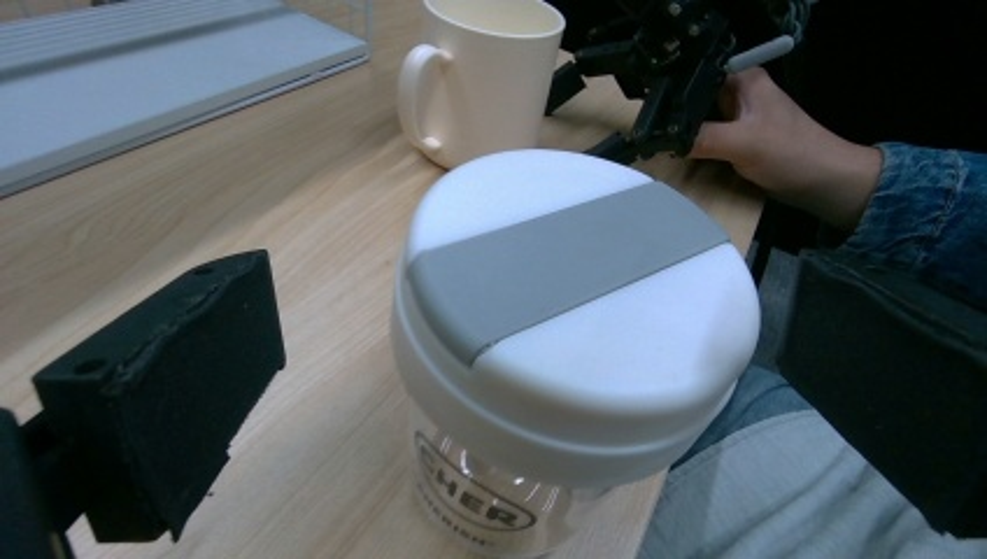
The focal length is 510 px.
Q: For a 5 centimeters opening, is the fat white lid narrow enough? Reply YES or NO.
A: NO.
